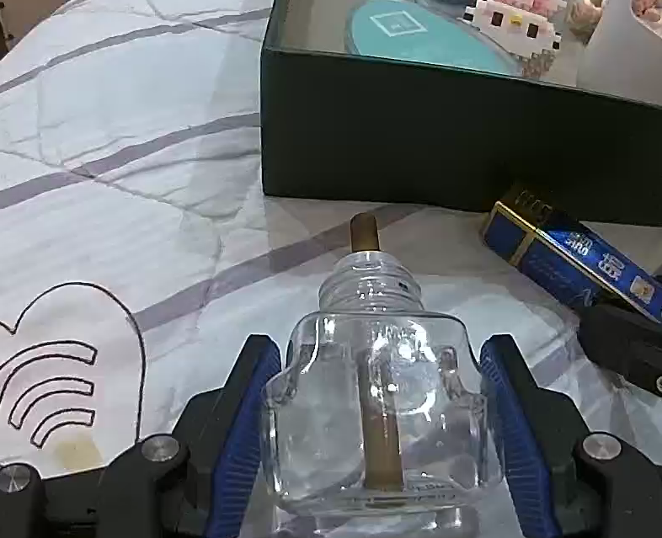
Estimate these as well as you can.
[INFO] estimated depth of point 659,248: 0.17 m
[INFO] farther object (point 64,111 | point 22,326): point 64,111
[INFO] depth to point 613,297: 0.14 m
